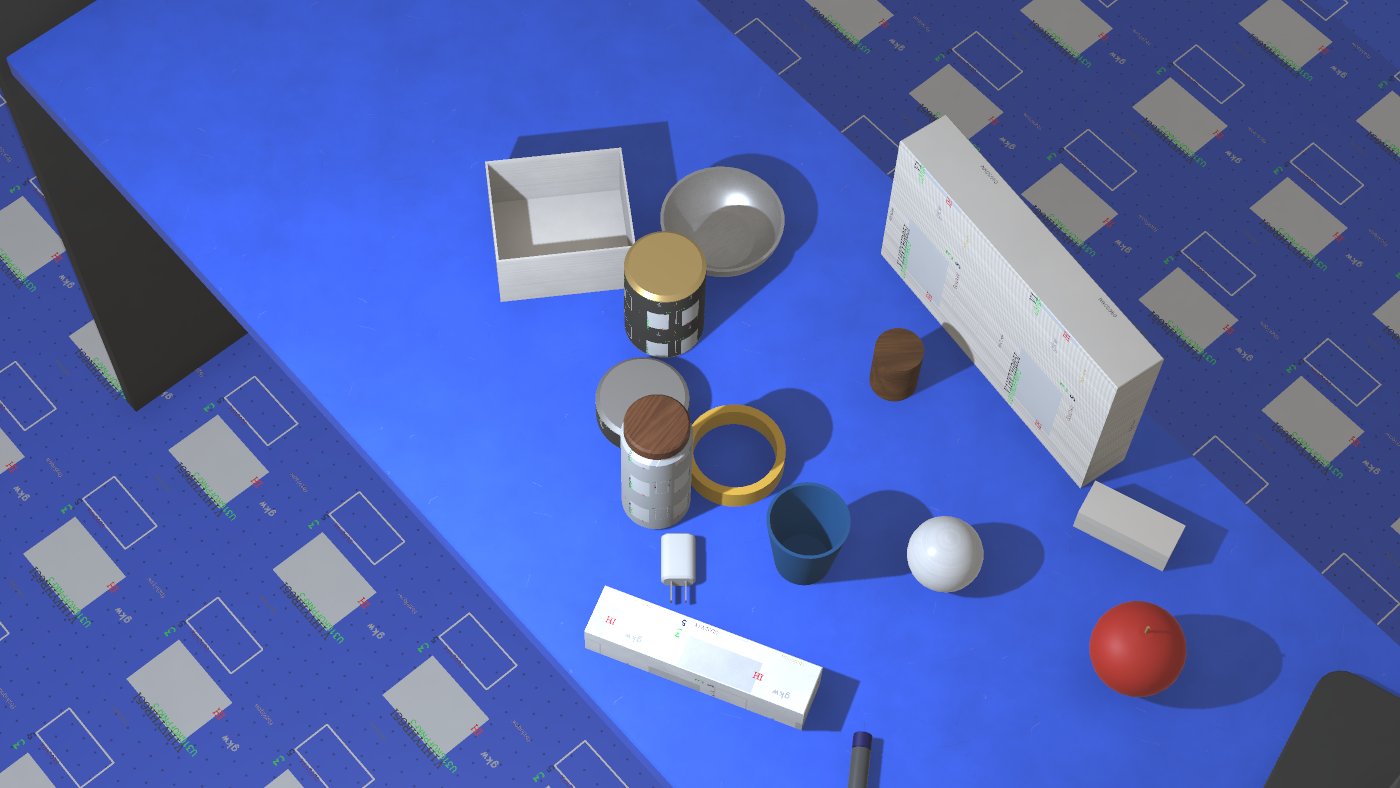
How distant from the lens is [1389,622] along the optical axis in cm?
291.6

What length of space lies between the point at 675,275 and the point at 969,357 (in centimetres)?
29.6

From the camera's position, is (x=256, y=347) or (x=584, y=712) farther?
(x=256, y=347)

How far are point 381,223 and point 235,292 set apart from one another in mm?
153

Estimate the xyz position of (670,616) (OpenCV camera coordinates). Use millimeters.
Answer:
(-25, 191, 2058)

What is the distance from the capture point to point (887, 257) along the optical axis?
2.270m

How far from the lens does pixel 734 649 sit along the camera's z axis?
6.708 feet

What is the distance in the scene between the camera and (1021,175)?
321.1 centimetres

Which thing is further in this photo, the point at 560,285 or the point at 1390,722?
the point at 560,285

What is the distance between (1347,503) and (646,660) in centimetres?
127.2

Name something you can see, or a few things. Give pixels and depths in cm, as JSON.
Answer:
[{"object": "box", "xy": [1017, 302], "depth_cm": 207.7}, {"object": "bowl", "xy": [726, 218], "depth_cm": 229.0}]

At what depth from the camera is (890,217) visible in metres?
2.216

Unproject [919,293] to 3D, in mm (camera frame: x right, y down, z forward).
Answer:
(206, -94, 2249)

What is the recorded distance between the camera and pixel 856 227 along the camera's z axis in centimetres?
229.4

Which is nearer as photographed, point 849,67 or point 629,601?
point 629,601

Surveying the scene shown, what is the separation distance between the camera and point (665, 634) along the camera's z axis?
2.050m

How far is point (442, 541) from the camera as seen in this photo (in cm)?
214.9

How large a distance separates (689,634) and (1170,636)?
16.03 inches
